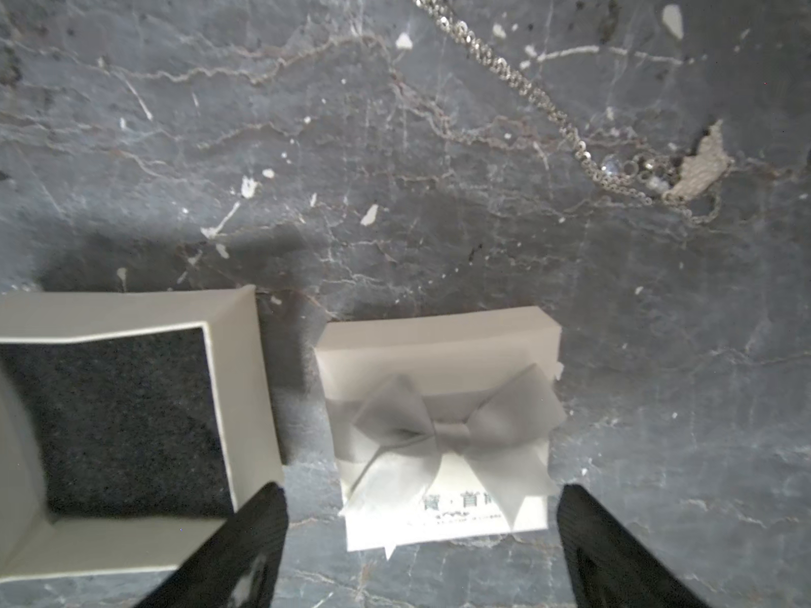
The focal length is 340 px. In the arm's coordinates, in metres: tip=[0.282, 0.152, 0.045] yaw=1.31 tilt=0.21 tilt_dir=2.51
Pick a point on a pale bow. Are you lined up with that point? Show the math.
Pale bow: pixel (495, 440)
Spot straight below the gripper: (442, 470)
Offset right in the image ≈ 0.016 m
Offset up in the image ≈ 0.009 m
Image right, in the arm's axes = (cos(yaw), sin(yaw)) = (cos(1.31), sin(1.31)) = (0.258, 0.966)
Image up, in the arm's axes = (-sin(yaw), cos(yaw)) = (-0.966, 0.258)
Move = offset right · image right + offset up · image up = 0.016 · (0.258, 0.966) + 0.009 · (-0.966, 0.258) = (-0.005, 0.018) m
New position = tip + move = (0.282, 0.152) + (-0.005, 0.018) = (0.277, 0.170) m
Distance to move = √((-0.005)² + 0.018²) = 0.019 m
Lined up (within 0.02 m)? 0.019 < 0.02, so yes
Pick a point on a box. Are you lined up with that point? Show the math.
Box: pixel (29, 543)
Spot straight below the gripper: (442, 470)
Offset right in the image ≈ -0.138 m
Offset up in the image ≈ -0.029 m
Image right, in the arm's axes = (cos(yaw), sin(yaw)) = (cos(1.31), sin(1.31)) = (0.258, 0.966)
Image up, in the arm's axes = (-sin(yaw), cos(yaw)) = (-0.966, 0.258)
Move = offset right · image right + offset up · image up = -0.138 · (0.258, 0.966) + (-0.029) · (-0.966, 0.258) = (-0.008, -0.141) m
New position = tip + move = (0.282, 0.152) + (-0.008, -0.141) = (0.274, 0.011) m
Distance to move = √((-0.008)² + (-0.141)²) = 0.141 m
Lined up (within 0.02 m)? 0.141 ≥ 0.02, so no
